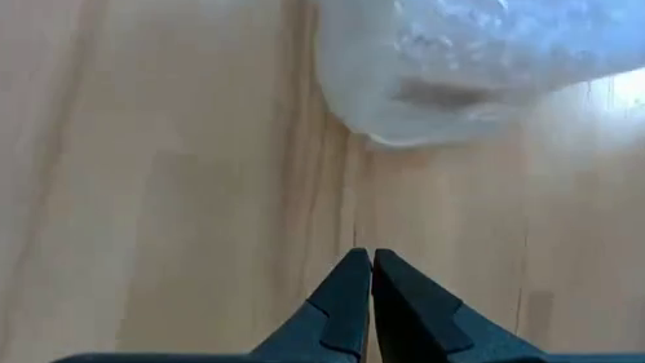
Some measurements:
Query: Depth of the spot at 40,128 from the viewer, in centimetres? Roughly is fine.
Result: 15 cm
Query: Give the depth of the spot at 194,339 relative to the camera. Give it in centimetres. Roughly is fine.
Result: 15 cm
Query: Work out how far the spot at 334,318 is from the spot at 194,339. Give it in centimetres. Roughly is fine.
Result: 10 cm
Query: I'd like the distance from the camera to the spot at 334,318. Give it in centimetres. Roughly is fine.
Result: 7 cm
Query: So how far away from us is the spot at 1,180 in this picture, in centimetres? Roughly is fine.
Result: 15 cm
